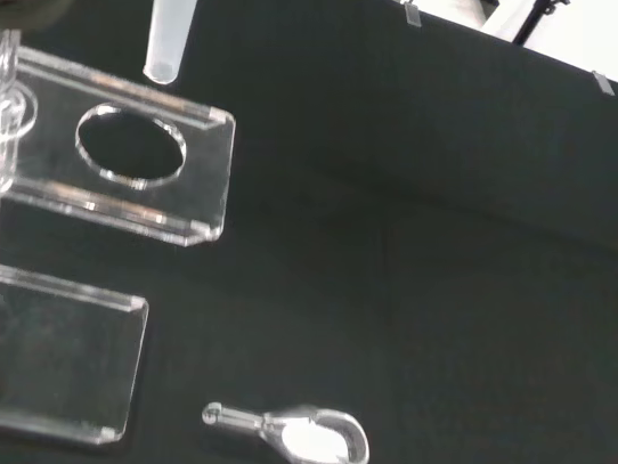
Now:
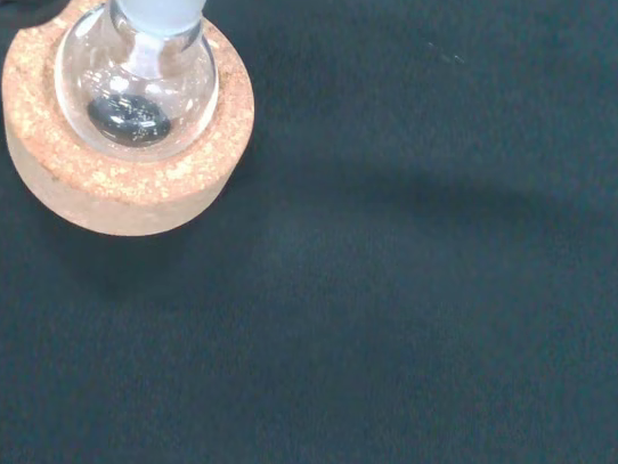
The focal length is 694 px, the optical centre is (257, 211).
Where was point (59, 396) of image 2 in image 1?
out of view
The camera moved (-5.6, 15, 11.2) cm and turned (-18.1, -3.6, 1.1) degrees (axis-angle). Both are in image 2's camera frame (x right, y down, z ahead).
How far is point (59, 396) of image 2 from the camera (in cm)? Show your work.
Same point in image 1: out of view, so can't triangulate
Depth by eye ≈ 20.6 cm
